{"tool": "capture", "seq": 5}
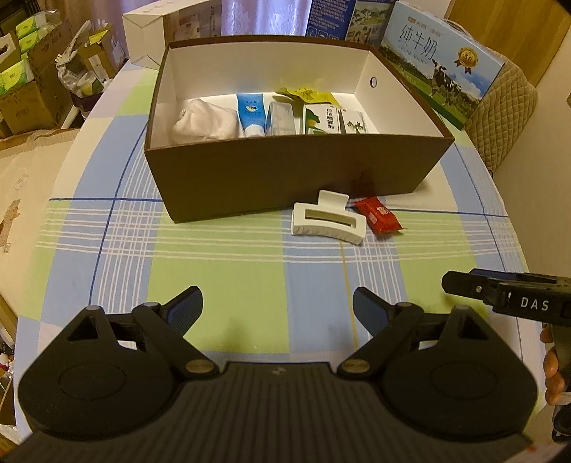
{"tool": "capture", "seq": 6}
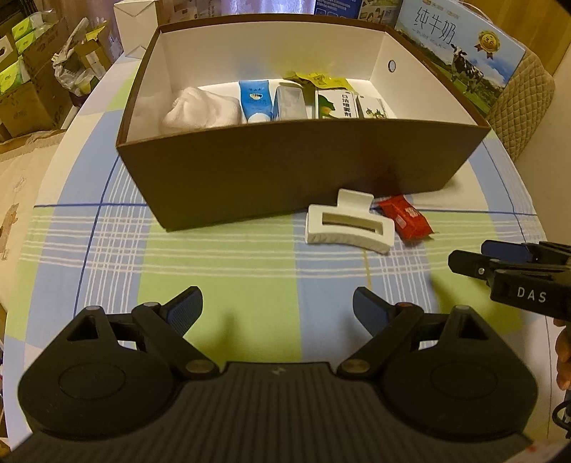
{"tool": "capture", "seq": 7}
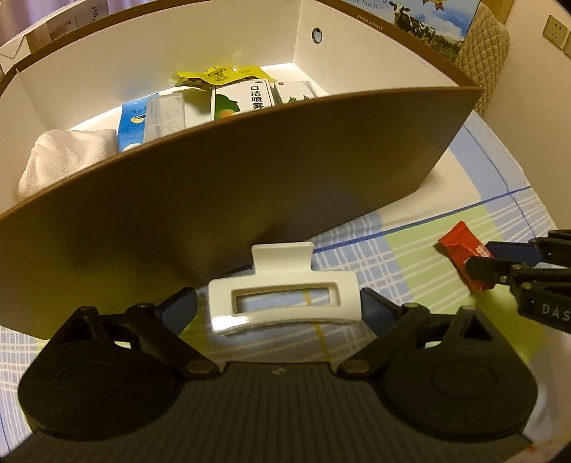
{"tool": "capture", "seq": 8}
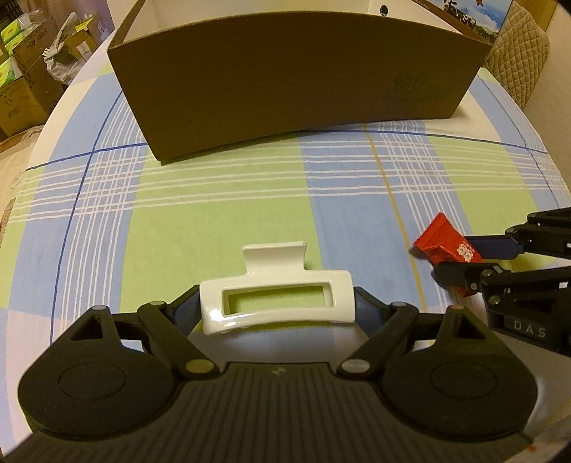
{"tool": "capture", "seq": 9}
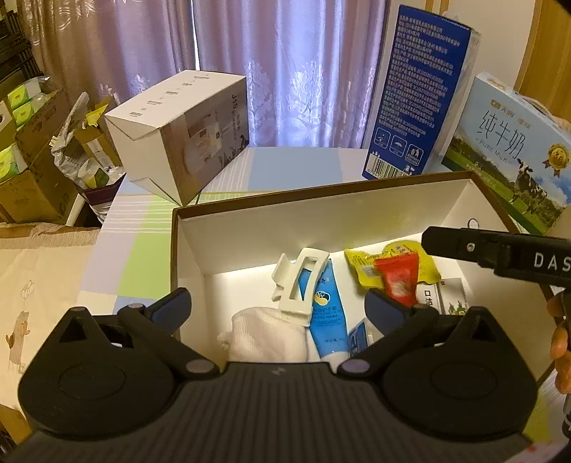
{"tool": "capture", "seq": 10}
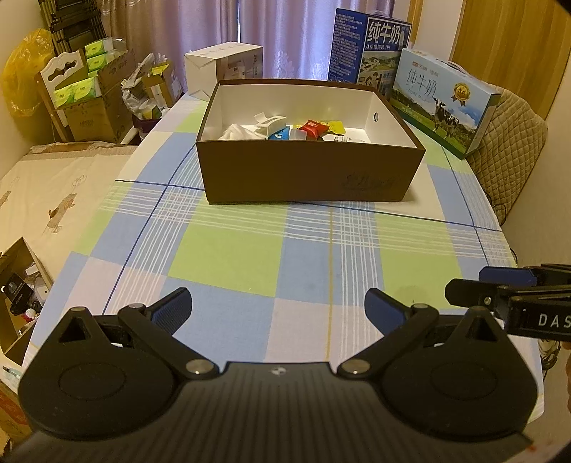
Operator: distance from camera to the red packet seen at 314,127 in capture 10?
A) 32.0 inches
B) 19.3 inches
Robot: B
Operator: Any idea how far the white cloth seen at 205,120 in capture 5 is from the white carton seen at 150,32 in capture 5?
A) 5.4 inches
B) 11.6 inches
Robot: B
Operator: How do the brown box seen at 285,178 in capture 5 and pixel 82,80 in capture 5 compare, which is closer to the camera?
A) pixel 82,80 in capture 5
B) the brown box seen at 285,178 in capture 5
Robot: B
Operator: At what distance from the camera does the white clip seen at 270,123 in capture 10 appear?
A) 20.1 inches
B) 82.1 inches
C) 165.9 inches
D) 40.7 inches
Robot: A
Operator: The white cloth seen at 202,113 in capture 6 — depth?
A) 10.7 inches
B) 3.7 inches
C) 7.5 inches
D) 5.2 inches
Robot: A
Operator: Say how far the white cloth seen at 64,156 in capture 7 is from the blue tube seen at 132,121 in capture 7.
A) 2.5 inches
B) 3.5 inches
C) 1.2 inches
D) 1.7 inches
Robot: B
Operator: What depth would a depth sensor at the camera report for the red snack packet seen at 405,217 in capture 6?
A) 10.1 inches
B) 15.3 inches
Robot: A
